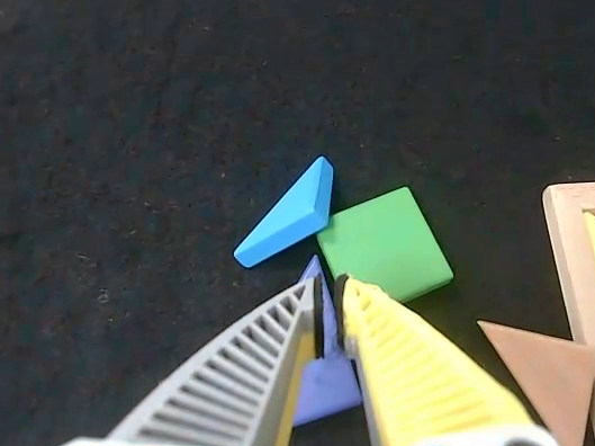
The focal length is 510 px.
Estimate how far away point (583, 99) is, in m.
0.202
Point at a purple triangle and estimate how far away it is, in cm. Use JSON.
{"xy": [324, 383], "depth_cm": 14.9}
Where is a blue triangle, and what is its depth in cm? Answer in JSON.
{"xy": [289, 217], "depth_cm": 16.4}
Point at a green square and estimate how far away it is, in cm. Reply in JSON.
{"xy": [385, 243], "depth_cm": 16.7}
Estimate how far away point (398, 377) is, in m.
0.097
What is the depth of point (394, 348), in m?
0.105
